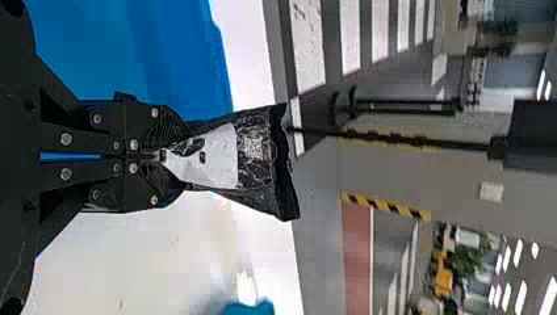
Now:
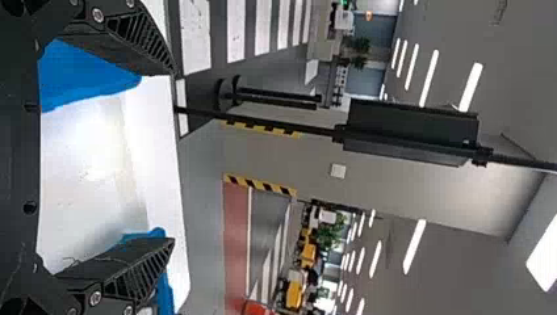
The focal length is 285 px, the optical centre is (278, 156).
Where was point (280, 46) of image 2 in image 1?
[400, 48]
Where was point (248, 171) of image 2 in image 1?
[369, 188]
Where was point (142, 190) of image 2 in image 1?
[248, 247]
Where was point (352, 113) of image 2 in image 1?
[516, 121]
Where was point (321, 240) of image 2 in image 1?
[459, 265]
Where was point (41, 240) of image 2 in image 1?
out of view
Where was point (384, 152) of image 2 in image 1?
out of view
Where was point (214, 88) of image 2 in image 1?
[329, 103]
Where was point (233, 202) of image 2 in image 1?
[352, 222]
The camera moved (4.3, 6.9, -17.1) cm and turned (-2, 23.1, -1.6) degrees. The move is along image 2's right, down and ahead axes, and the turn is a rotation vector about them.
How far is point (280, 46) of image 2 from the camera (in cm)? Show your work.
Match in image 1: (400, 48)
Lens distortion: small
With the camera's turn undone = (400, 48) rotated by (2, -23.1, 1.6) degrees = (282, 48)
Parallax in x = 282 − 280 = 2 px, too small to triangulate
Depth by eye ≈ 417.9 cm
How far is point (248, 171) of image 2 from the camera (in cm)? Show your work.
Match in image 1: (369, 188)
Lens distortion: small
With the camera's turn undone = (369, 188) rotated by (2, -23.1, 1.6) degrees = (250, 178)
Parallax in y = 178 − 171 = 7 px, too small to triangulate
Depth by eye ≈ 286.4 cm
